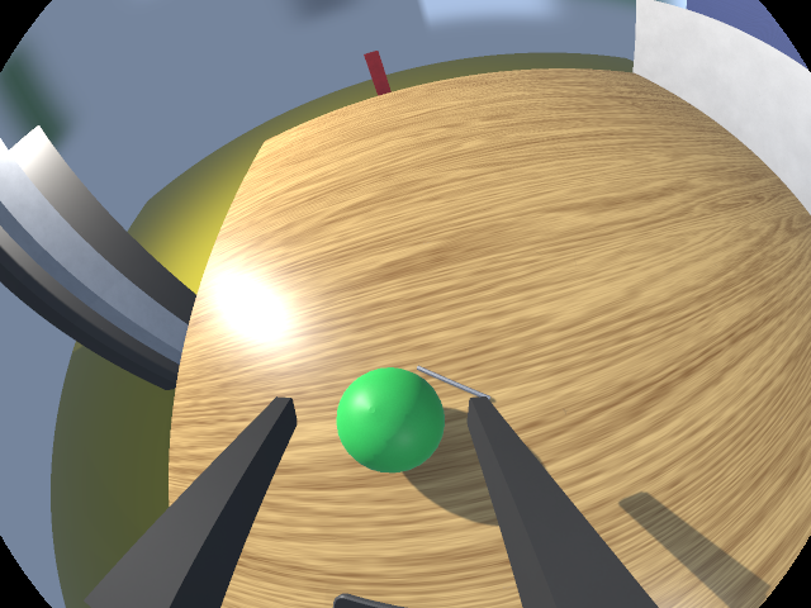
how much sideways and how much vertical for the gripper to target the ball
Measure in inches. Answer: 0.2 inches to the right and 0.6 inches down
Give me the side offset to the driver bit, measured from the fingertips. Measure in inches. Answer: 1.9 inches to the right
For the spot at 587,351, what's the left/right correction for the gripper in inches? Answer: 6.0 inches to the right
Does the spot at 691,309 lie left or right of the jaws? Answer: Right
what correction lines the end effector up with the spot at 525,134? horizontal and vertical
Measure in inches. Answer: 7.8 inches to the right and 9.4 inches up
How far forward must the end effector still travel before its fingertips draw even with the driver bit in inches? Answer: 3.0 inches
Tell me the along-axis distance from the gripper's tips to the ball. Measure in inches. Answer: 0.6 inches
